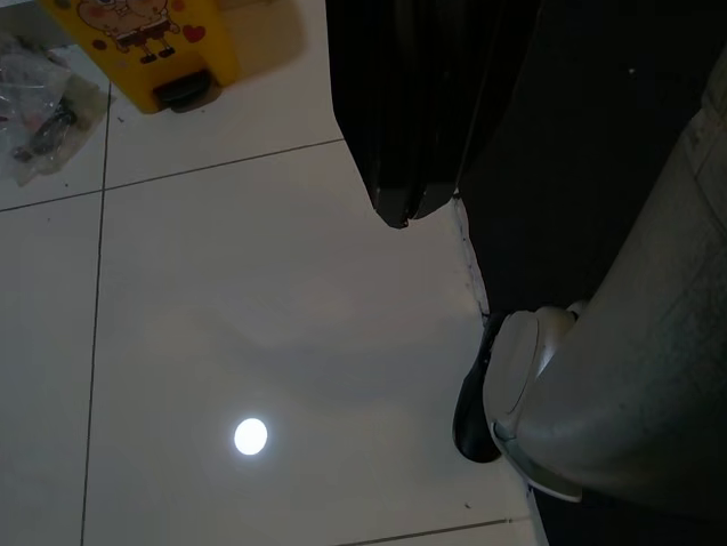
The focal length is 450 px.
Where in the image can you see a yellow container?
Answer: column 139, row 45
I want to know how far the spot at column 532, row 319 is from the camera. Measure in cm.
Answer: 31.3cm from the camera.
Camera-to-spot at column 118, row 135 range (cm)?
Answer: 73.2cm from the camera.
